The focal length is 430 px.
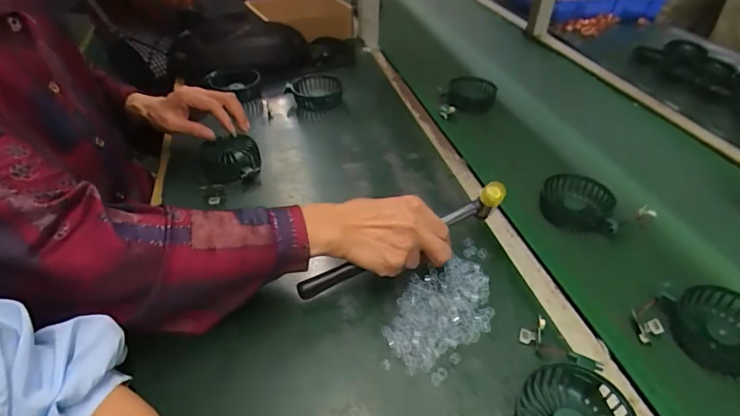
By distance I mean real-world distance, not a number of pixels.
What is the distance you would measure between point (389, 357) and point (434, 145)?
0.38 metres

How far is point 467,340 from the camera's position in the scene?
41.4 cm

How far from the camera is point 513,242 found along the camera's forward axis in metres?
0.53

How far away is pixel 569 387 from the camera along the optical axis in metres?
0.38

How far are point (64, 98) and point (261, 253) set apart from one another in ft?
1.20

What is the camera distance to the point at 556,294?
458 mm

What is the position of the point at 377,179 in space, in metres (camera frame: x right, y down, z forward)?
(0.011, -0.041, 0.621)

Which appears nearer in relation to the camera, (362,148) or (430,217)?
(430,217)

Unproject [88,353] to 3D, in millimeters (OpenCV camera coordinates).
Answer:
(-213, 110, 325)

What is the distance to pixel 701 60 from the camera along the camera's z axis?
2.922 feet

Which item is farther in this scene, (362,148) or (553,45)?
(553,45)

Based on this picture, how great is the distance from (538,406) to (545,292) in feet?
0.43

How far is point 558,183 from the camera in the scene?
57.9cm

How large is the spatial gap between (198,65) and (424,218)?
80.5 cm

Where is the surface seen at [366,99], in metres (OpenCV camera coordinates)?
(-0.007, -0.201, 0.799)

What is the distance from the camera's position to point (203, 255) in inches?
14.52

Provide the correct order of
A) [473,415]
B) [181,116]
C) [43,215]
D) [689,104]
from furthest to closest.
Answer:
[689,104] > [181,116] > [473,415] > [43,215]

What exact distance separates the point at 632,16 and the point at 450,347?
1.21 m

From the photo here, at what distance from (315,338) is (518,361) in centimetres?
19.5

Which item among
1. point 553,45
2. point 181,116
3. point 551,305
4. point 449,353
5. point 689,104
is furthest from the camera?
point 553,45

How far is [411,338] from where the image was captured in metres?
0.41

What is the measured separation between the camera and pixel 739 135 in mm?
793

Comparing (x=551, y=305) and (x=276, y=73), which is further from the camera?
(x=276, y=73)
